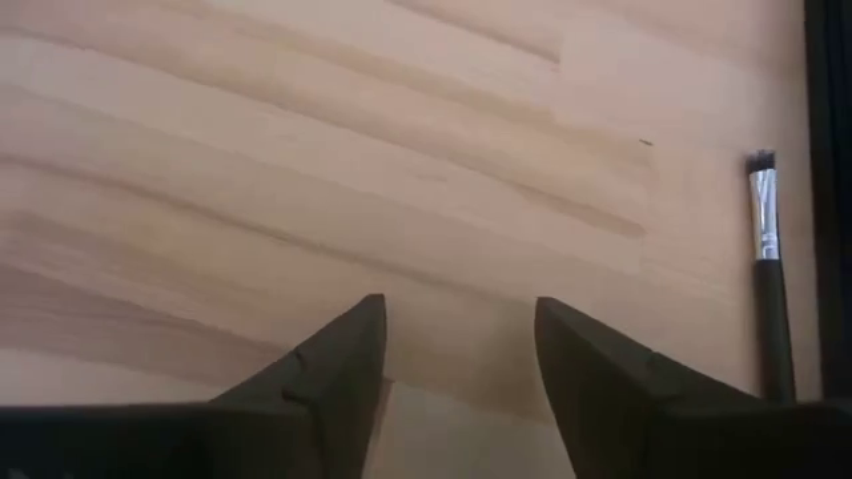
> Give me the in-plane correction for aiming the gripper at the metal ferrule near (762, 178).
0.102 metres right, 0.026 metres up.
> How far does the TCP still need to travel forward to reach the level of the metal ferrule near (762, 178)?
0.044 metres.
